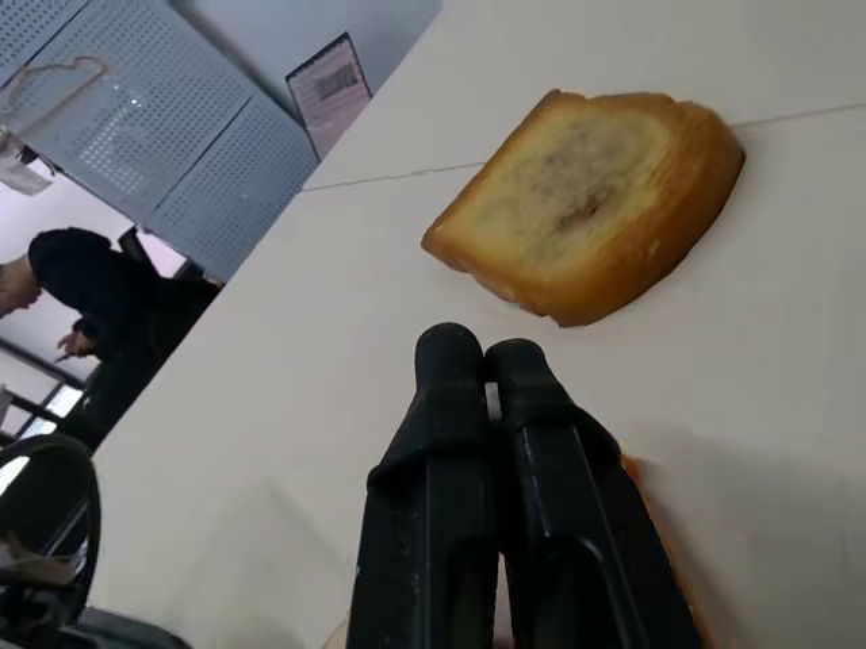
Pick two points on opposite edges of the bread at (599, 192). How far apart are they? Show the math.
Real size ≈ 10.2 cm
Endpoints: (507, 299), (679, 102)
Size in the image = √((679 - 507)² + (299 - 102)²) = 262 px
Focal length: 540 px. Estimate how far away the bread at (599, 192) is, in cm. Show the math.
Distance from the camera = focal length · real size / size in the image = 540 · 10.2 / 262 = 21.0 cm
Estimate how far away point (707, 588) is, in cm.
12.5
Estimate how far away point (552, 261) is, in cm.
20.6
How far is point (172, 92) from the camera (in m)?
1.299
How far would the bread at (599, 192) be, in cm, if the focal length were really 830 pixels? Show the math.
Distance from the camera = focal length · real size / size in the image = 830 · 10.2 / 262 = 32.3 cm
